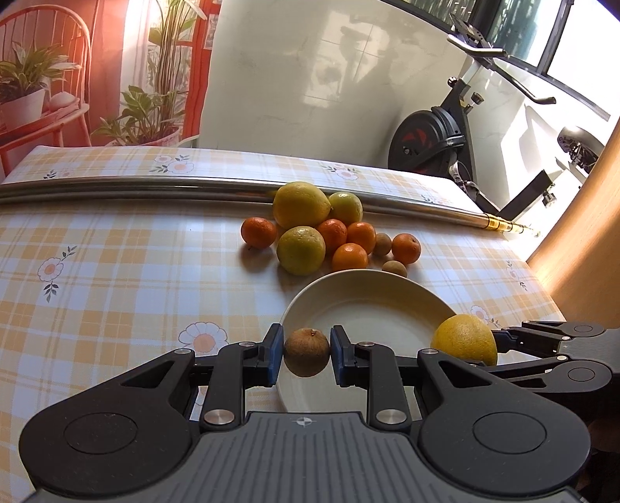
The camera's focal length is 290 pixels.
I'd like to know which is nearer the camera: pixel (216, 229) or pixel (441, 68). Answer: pixel (216, 229)
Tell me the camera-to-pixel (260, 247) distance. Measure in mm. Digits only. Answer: 279
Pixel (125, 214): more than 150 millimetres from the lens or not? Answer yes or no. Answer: yes
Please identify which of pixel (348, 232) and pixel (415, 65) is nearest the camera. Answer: pixel (348, 232)
